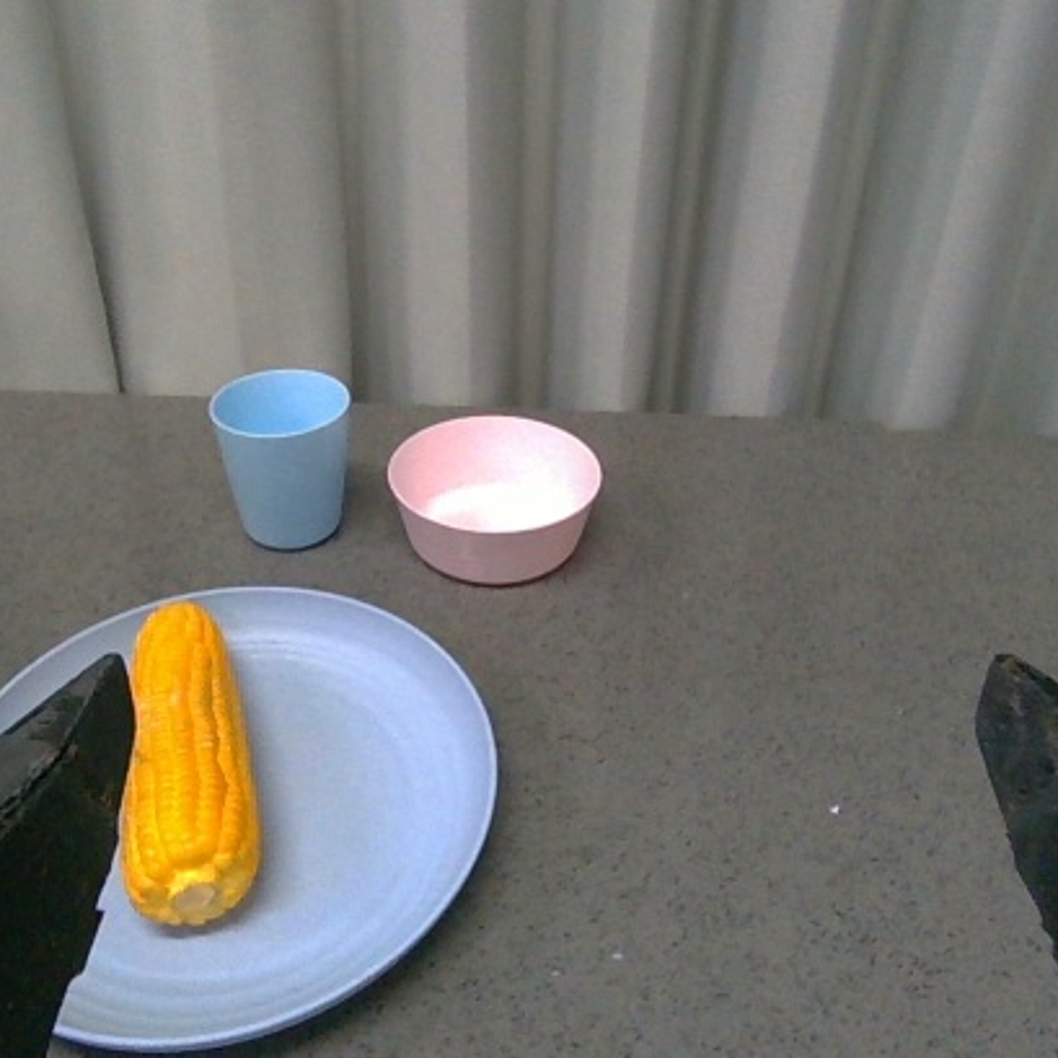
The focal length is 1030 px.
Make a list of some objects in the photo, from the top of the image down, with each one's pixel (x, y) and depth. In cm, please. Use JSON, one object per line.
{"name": "blue cup", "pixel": [280, 433], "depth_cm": 61.7}
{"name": "pink bowl", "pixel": [495, 500], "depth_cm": 63.3}
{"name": "yellow corn cob", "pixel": [190, 821], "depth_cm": 36.8}

